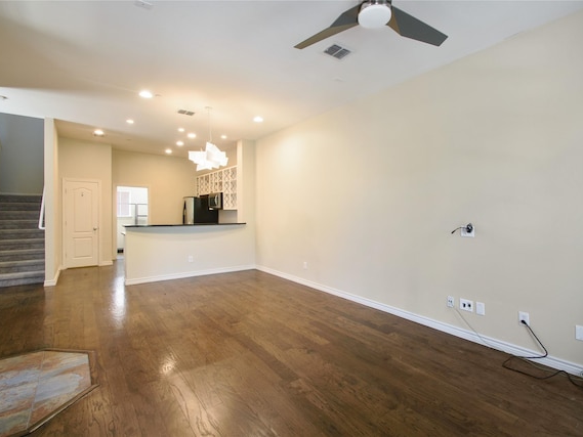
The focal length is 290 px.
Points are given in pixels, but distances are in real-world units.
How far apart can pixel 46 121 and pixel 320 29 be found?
17.0 feet

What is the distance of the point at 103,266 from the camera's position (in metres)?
7.09

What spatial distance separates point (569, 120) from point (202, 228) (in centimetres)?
566

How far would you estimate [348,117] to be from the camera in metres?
4.21

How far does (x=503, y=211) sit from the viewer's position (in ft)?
8.58

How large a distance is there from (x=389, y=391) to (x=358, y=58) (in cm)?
309

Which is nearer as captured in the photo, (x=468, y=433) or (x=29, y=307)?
(x=468, y=433)

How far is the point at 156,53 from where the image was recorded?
9.83 feet

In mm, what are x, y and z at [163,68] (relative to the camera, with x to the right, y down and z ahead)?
(-1420, -1682, 3295)

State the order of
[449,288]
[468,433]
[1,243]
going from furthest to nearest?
[1,243] > [449,288] > [468,433]

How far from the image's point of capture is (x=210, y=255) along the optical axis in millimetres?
6064

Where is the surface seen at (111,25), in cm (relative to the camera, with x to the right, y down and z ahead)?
(-154, -166, 256)

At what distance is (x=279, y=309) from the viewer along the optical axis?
3844 mm

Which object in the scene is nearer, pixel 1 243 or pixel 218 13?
pixel 218 13

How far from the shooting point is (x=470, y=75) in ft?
9.37

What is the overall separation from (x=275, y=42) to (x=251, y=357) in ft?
9.59

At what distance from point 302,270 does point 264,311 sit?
155 centimetres

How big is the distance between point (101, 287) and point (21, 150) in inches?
199

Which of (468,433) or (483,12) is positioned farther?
(483,12)

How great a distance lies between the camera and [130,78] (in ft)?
11.7

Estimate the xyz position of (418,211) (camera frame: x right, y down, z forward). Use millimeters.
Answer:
(1495, -83, 3302)

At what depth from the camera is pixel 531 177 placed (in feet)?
8.03

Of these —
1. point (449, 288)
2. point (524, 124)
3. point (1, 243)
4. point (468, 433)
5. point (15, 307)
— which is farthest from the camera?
point (1, 243)
